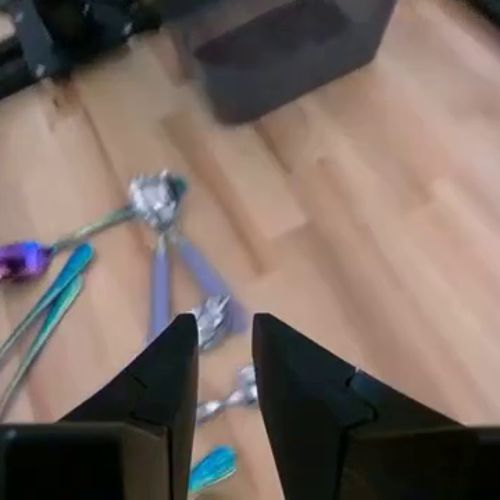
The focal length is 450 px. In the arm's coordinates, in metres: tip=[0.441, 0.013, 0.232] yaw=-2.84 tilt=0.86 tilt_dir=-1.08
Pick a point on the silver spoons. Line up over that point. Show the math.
Silver spoons: pixel (213, 318)
Spot straight below the gripper: (277, 432)
Offset right in the picture ≈ -0.041 m
Offset up in the picture ≈ 0.083 m
Picture right, in the arm's axes = (cos(yaw), sin(yaw)) = (cos(-2.84), sin(-2.84)) = (-0.955, -0.297)
Picture up, in the arm's axes = (-sin(yaw), cos(yaw)) = (0.297, -0.955)
Move = offset right × picture right + offset up × picture up = -0.041 × (-0.955, -0.297) + 0.083 × (0.297, -0.955) = (0.064, -0.067) m
New position = tip + move = (0.441, 0.013) + (0.064, -0.067) = (0.505, -0.054) m
Length of the move = √(0.064² + (-0.067)²) = 0.093 m
Lined up already (within 0.02 m)? 0.093 ≥ 0.02, so no
